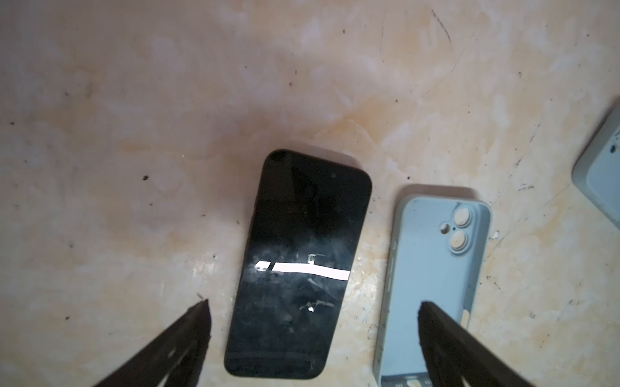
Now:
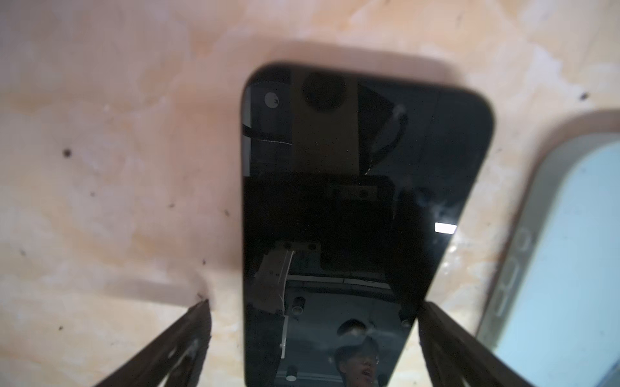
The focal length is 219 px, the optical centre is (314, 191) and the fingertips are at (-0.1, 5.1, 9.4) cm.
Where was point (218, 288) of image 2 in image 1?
[218, 276]
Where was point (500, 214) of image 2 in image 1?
[383, 231]
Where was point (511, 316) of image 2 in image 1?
[392, 290]
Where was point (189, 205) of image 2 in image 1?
[214, 216]
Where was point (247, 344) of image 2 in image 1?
[231, 328]
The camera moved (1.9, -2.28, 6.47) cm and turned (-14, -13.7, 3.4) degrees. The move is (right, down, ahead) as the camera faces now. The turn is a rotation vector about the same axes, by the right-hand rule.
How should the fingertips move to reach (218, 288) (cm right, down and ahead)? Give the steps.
In image 1: (218, 276)
Lens distortion: small
Without the rotation = (218, 276) rotated by (14, 13.7, -3.4) degrees = (282, 218)
Shift in y = 218 - 288 = -70 px
Pixels from centre = 218 - 191 = 27 px
Depth = (focal length * move down - pixels from centre * move ahead) / shift = (219 * (-2.28) - 27 * 6.47) / (-70) = (-499.32 - 174.69) / (-70) = -674.01 / (-70) = 9.6 cm
Right of the camera ~ -4.3 cm
Down from the camera ~ 4.0 cm
From the fingertips = (right, down, depth) - fingertips = (-4.3, 4.0, 9.6) - (-0.1, 5.1, 9.4) = (-4.2, -1.1, 0.2) cm
Between the fingers? maybe
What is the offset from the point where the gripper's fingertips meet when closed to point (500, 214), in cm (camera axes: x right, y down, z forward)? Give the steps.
In image 1: (383, 231)
Lens distortion: small
Without the rotation = (383, 231) rotated by (14, 13.7, -3.4) degrees = (446, 172)
Shift in x = 446 - 500 = -54 px
Pixels from centre = 446 - 314 = 132 px
Depth = (focal length * move right - pixels from centre * move ahead) / shift = (219 * 1.9 - 132 * 6.47) / (-54) = (416.1 - 854.04) / (-54) = -437.94 / (-54) = 8.1 cm
Right of the camera = (x - centre x) * depth / focal length = (500 - 314) * 8.1 / 219 = 6.9 cm
Down from the camera = (y - centre y) * depth / focal length = (214 - 191) * 8.1 / 219 = 0.9 cm
From the fingertips = (right, down, depth) - fingertips = (6.9, 0.9, 8.1) - (-0.1, 5.1, 9.4) = (7.0, -4.2, -1.3) cm
Between the fingers? no
